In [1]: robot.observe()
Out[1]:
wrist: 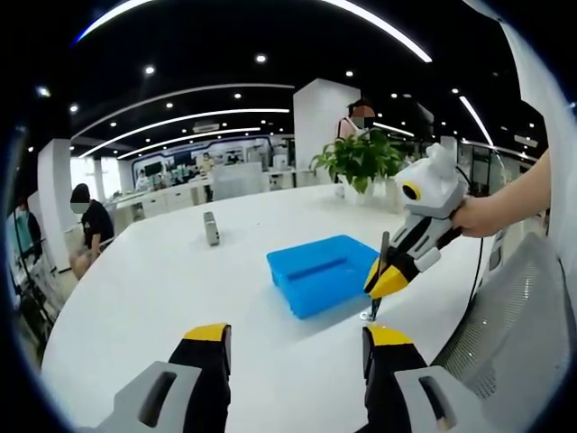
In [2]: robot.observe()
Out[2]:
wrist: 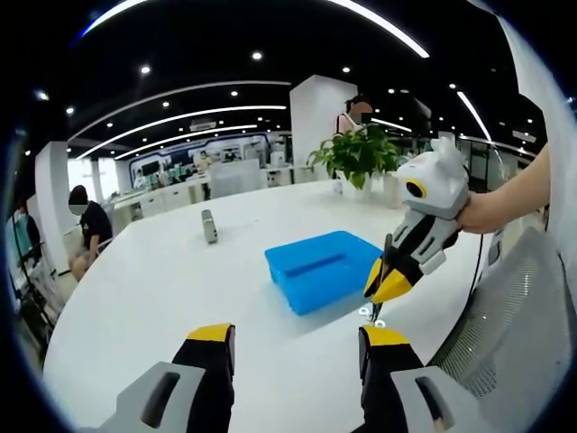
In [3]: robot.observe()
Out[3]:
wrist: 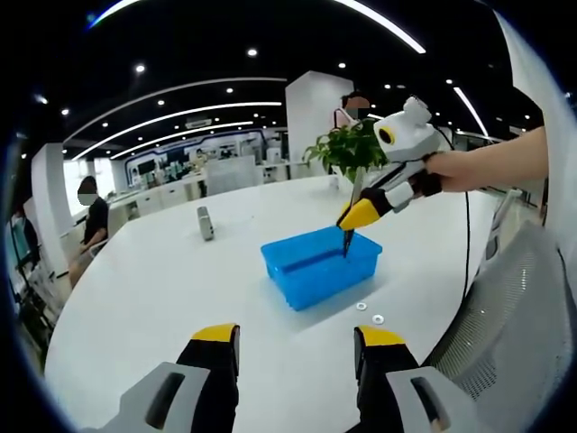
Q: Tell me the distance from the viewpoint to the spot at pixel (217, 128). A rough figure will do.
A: Approx. 416 centimetres.
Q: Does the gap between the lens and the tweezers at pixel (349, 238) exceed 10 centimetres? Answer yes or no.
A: Yes.
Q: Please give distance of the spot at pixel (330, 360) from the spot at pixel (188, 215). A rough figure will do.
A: Approx. 78 centimetres.
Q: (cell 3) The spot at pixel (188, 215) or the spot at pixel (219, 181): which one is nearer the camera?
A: The spot at pixel (188, 215).
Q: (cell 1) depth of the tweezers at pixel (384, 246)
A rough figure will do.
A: Approx. 21 centimetres.
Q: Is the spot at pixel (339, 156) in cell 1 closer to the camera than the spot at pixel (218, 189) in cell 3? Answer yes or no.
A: Yes.
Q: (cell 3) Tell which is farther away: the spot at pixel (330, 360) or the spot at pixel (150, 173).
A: The spot at pixel (150, 173).
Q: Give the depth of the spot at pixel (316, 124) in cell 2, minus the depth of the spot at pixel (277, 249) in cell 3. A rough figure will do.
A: 255 centimetres.
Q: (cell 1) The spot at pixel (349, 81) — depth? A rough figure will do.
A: Approx. 265 centimetres.
